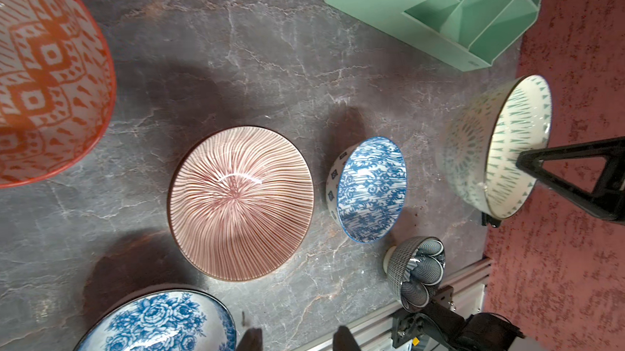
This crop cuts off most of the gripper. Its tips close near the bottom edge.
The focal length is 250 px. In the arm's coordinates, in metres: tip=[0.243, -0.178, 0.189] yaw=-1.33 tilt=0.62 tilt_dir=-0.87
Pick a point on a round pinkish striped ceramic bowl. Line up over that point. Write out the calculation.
Round pinkish striped ceramic bowl: at (240, 202)
Spot straight below the gripper: (209, 234)
Gap right in the picture ≈ 0.034 m
Gap up in the picture ≈ 0.020 m
Picture right, in the arm's axes = (cos(yaw), sin(yaw)) = (cos(-1.33), sin(-1.33)) = (0.238, -0.971)
Picture up, in the arm's axes = (-sin(yaw), cos(yaw)) = (0.971, 0.238)
Move = gap right * picture right + gap up * picture up = 0.034 * (0.238, -0.971) + 0.020 * (0.971, 0.238) = (0.028, -0.028) m
New position = tip + move = (0.243, -0.178) + (0.028, -0.028) = (0.271, -0.206) m
Distance to move = sqrt(0.028^2 + (-0.028)^2) = 0.040 m
Lined up to begin with (within 0.02 m)? 0.040 >= 0.02, so no
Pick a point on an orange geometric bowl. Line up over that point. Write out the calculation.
Orange geometric bowl: at (26, 81)
Spot straight below the gripper: (209, 234)
Gap right in the picture ≈ -0.100 m
Gap up in the picture ≈ 0.108 m
Picture right, in the arm's axes = (cos(yaw), sin(yaw)) = (cos(-1.33), sin(-1.33)) = (0.238, -0.971)
Picture up, in the arm's axes = (-sin(yaw), cos(yaw)) = (0.971, 0.238)
Move = gap right * picture right + gap up * picture up = -0.100 * (0.238, -0.971) + 0.108 * (0.971, 0.238) = (0.081, 0.123) m
New position = tip + move = (0.243, -0.178) + (0.081, 0.123) = (0.324, -0.055) m
Distance to move = sqrt(0.081^2 + 0.123^2) = 0.147 m
Lined up to begin with (within 0.02 m)? 0.147 >= 0.02, so no
